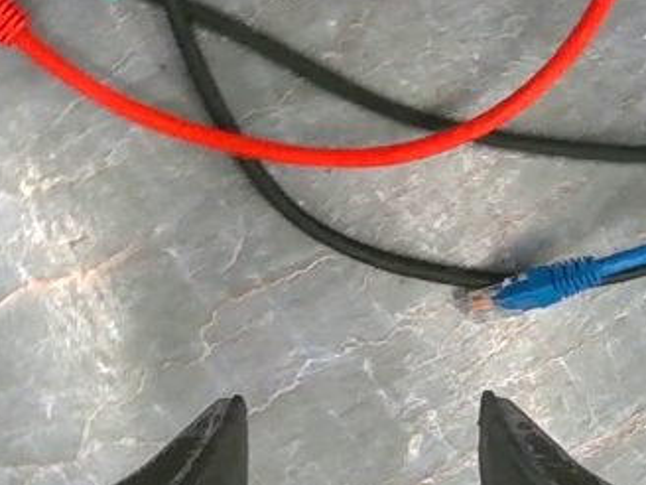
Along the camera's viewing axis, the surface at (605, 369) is 30.3 centimetres out.
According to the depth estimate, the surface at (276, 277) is 27.8 centimetres from the camera.
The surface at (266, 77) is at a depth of 26.6 centimetres.
